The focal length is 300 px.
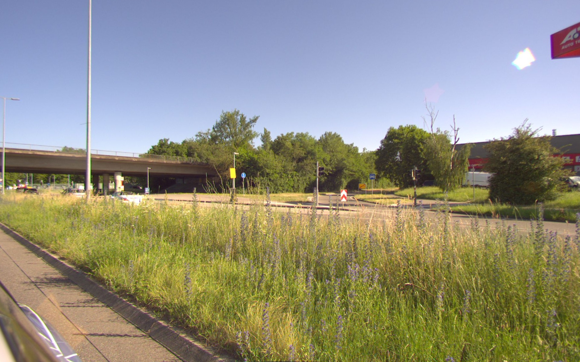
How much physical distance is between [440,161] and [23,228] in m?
34.8

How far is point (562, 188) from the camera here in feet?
74.2

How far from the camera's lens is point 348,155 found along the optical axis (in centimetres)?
7912

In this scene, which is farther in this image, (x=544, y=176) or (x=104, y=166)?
(x=104, y=166)

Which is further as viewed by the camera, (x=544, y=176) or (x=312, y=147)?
(x=312, y=147)

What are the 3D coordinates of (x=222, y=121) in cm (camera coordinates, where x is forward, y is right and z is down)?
(6063, -1271, -1149)

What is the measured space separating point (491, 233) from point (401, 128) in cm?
6502

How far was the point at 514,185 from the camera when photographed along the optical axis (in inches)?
938

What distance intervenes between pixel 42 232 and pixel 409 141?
52757 millimetres

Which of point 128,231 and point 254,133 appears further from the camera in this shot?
point 254,133

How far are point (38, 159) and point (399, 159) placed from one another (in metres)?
62.3

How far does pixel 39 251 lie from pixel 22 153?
156 feet

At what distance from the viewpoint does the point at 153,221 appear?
24.4 feet

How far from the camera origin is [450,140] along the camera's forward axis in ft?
115

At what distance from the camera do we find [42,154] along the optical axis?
1713 inches

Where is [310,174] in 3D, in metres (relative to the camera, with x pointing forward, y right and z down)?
(68.24, 5.61, -1.17)

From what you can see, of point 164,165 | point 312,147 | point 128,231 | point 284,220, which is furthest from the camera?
point 312,147

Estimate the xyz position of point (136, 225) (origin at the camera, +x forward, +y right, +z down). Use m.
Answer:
(7.48, -3.69, 1.11)

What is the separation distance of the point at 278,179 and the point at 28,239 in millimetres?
52252

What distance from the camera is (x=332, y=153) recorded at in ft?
250

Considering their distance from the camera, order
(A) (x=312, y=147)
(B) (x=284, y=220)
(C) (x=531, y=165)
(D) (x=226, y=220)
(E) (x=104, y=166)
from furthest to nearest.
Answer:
(A) (x=312, y=147), (E) (x=104, y=166), (C) (x=531, y=165), (D) (x=226, y=220), (B) (x=284, y=220)

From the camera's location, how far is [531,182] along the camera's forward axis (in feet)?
73.6

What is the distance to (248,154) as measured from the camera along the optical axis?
200ft
